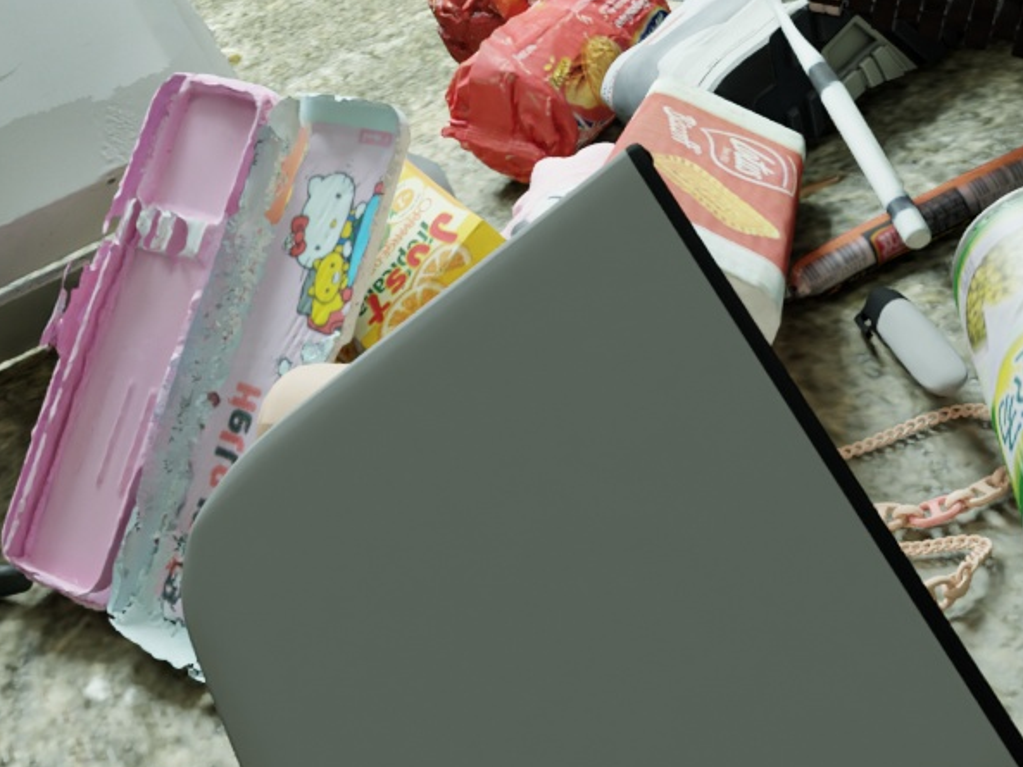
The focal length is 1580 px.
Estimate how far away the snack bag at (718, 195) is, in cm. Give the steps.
Endpoints: (623, 127), (781, 317)
Physical size ≈ 9.4 cm
Size in pixels = √((781 − 623)² + (317 − 127)²) = 247 px
Distance = focal length × physical size / size in pixels = 1580 × 9.4 / 247 = 60.1 cm
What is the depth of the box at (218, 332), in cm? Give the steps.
Endpoints: (363, 98), (125, 638)
Physical size ≈ 21.3 cm
Size in pixels = √((363 − 125)² + (638 − 98)²) = 590 px
Distance = focal length × physical size / size in pixels = 1580 × 21.3 / 590 = 57.0 cm
